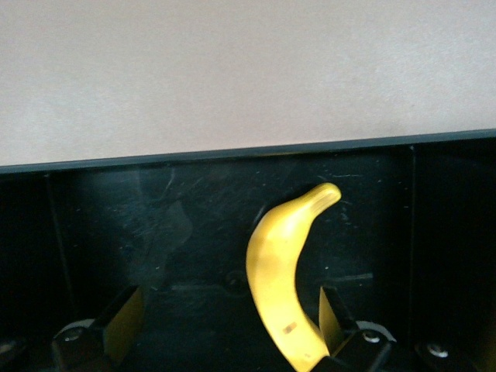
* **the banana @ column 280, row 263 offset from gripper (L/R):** right 32 millimeters
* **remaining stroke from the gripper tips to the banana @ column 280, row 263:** 53 millimeters
